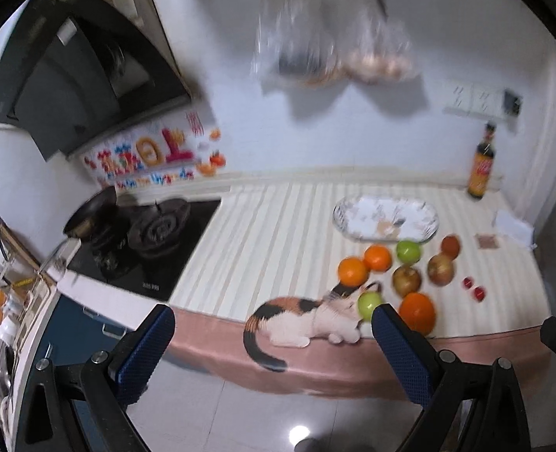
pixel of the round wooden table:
no round wooden table in this image
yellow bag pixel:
not in view
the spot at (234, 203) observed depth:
28 inches
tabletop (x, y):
(263, 236)
